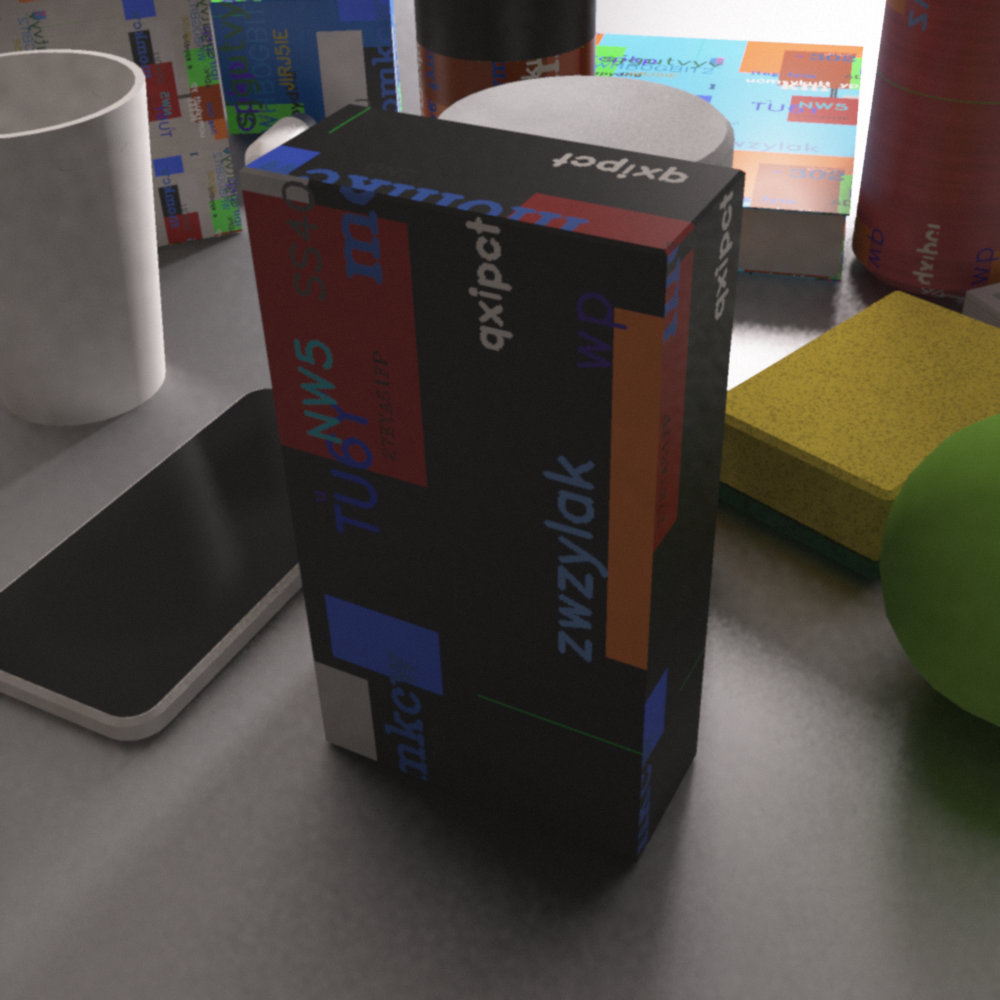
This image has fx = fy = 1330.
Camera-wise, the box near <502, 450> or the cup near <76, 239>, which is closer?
the box
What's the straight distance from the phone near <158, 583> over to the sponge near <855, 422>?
21.2 cm
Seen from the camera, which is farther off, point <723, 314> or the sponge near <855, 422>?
the sponge near <855, 422>
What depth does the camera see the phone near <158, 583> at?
38.6 cm
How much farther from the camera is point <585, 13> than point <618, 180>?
18.5 cm
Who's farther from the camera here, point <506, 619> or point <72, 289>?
point <72, 289>
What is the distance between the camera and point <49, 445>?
46.1 cm
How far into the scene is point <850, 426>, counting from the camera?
39.9 cm
